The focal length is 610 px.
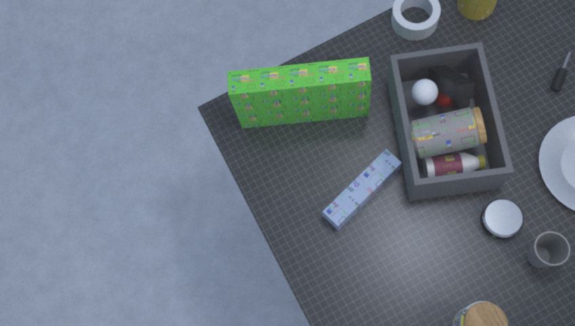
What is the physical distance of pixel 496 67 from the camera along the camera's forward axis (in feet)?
4.740

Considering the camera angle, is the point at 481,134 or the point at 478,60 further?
the point at 478,60

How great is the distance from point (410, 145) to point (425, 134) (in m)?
0.037

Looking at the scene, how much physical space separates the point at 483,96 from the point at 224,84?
4.447ft

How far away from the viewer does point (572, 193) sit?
1324 millimetres

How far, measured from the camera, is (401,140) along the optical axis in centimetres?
135.9

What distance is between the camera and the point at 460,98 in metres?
1.292

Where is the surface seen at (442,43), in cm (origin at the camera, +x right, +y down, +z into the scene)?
(37.3, -28.6, 147.7)

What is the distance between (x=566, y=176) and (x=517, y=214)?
15.5 cm

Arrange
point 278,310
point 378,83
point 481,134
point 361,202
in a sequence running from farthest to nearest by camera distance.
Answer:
point 278,310
point 378,83
point 361,202
point 481,134

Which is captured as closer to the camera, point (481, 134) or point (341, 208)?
point (481, 134)

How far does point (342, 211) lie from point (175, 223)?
3.766 feet

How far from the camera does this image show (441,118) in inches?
49.91

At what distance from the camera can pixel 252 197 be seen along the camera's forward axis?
1.396 m

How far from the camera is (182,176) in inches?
93.97

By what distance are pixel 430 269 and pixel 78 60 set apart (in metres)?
1.869

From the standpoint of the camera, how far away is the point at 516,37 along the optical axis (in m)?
1.465

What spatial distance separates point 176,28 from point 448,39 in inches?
56.64

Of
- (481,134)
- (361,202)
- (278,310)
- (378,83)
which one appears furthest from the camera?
(278,310)

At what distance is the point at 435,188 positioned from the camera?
1288 millimetres

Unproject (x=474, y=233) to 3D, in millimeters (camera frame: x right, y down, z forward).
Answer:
(405, 151, 1326)

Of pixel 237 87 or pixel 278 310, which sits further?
pixel 278 310

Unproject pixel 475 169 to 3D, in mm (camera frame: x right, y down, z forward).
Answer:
(409, 14, 1336)
